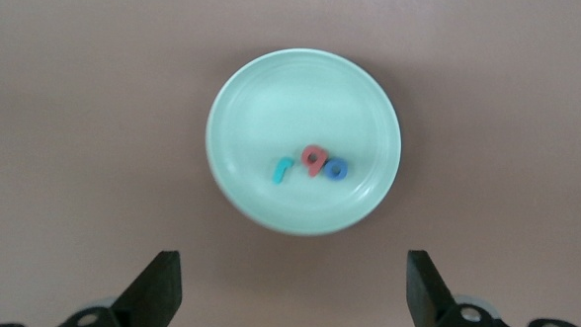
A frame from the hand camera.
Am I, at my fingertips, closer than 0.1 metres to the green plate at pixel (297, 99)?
No.

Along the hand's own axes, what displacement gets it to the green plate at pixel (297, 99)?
Left by 0.012 metres, up by 0.057 metres, forward by 0.238 metres.

